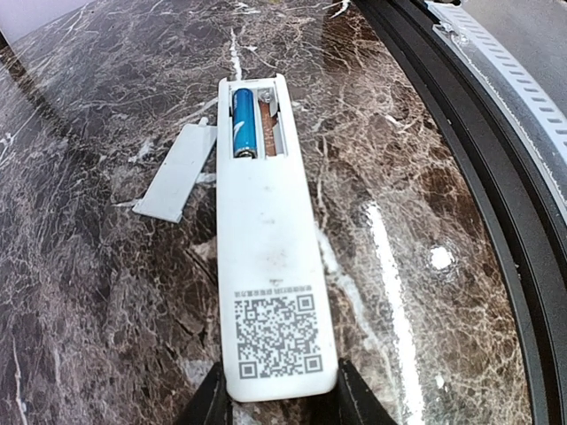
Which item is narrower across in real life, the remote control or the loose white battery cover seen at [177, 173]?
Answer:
loose white battery cover
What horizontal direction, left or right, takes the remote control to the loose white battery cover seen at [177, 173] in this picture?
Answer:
left
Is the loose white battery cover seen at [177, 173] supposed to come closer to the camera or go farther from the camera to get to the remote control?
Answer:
closer
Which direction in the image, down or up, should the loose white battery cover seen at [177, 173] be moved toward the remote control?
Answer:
down
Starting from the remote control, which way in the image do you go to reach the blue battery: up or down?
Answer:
up
